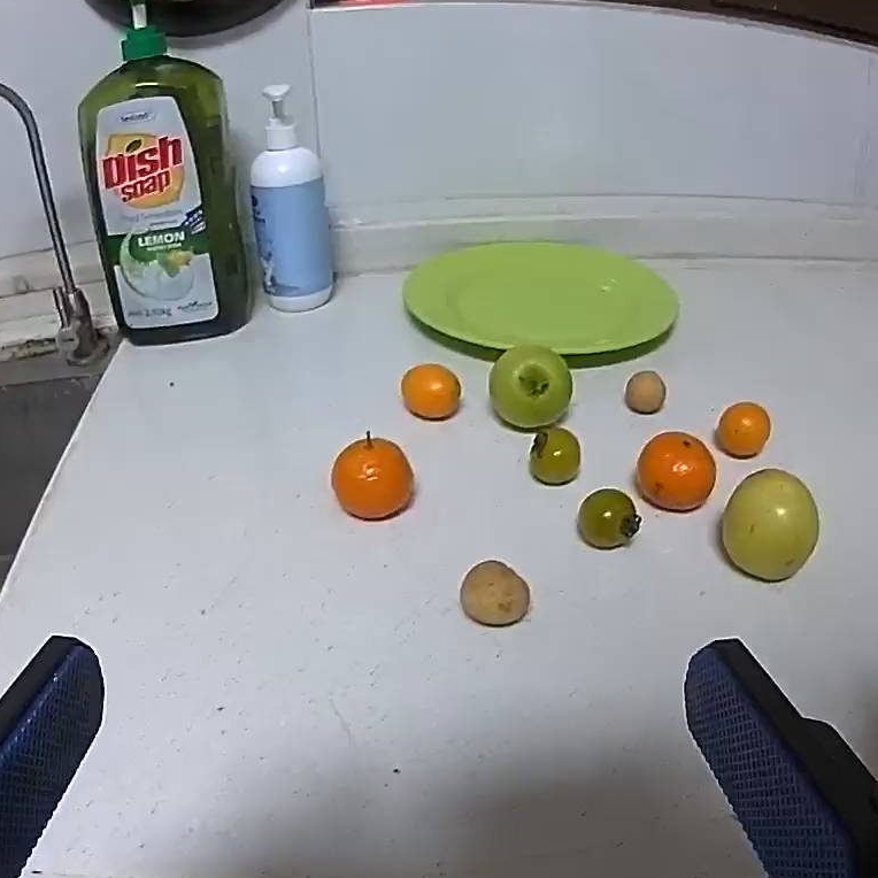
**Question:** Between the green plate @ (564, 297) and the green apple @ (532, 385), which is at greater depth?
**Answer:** the green plate

